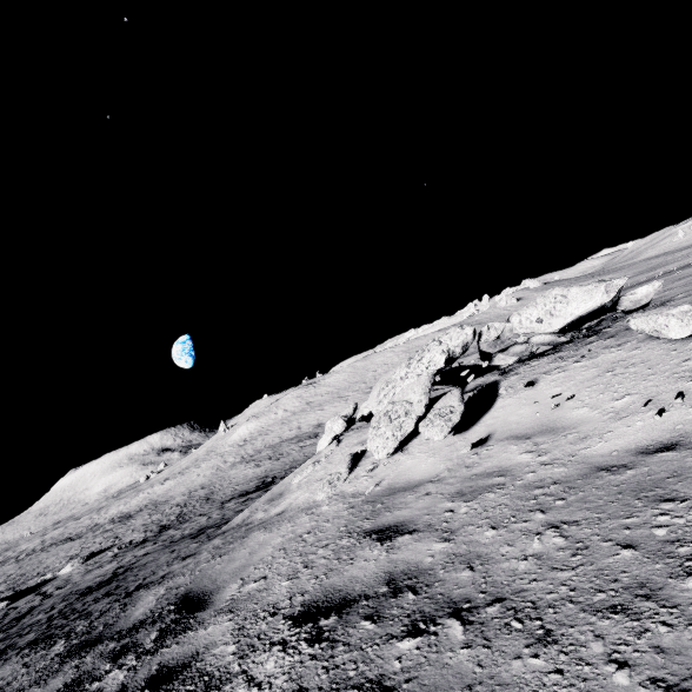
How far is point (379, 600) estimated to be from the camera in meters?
2.39

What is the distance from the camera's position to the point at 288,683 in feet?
6.50

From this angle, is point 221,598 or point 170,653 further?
point 221,598

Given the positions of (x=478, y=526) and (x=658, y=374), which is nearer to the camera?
(x=478, y=526)

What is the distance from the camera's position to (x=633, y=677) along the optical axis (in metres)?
1.29

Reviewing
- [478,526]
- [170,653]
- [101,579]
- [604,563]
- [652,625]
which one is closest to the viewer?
[652,625]

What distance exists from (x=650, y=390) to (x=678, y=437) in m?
0.99

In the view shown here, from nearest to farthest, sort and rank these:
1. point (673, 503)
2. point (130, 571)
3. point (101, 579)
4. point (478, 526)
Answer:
point (673, 503), point (478, 526), point (130, 571), point (101, 579)

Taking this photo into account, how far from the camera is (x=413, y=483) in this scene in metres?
4.59

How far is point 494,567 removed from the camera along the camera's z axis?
224cm

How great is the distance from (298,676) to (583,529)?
6.04 feet

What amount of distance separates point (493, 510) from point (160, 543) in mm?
20238

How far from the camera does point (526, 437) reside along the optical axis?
4.15 m

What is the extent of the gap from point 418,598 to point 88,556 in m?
39.2

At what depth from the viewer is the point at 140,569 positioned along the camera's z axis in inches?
387

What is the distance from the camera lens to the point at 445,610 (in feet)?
6.70

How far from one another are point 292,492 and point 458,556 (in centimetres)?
559

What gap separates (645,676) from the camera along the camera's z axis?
128cm

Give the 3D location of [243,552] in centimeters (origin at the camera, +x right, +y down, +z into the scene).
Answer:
(-142, 287, 509)

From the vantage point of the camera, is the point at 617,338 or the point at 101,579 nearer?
the point at 617,338

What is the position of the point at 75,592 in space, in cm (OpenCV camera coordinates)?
(-944, 868, 1285)

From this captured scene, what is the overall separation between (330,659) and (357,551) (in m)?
1.29

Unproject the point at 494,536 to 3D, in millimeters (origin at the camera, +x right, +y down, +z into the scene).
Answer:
(1033, 1335, 2596)
